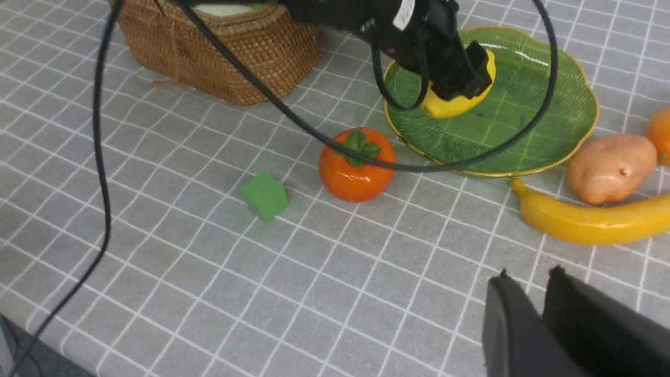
Query: Which lies at the greater depth: point <70, 222> or point <450, 297>? Tell me briefly.
Result: Point <70, 222> is the more distant one.
Query: Which lies at the greater depth: point <446, 157> or point <403, 300>? Tell me briefly.
Result: Point <446, 157> is the more distant one.
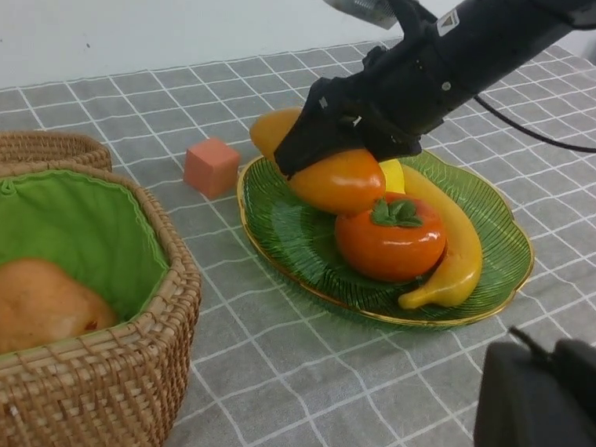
Query: Which lies at the greater depth: point <144, 357> or point <114, 13>? Tell me briefly.
Result: Point <114, 13> is the more distant one.
Query: Which lies at the greater depth: point <17, 141> or point <41, 18>? Tell me briefly.
Result: Point <41, 18> is the more distant one.
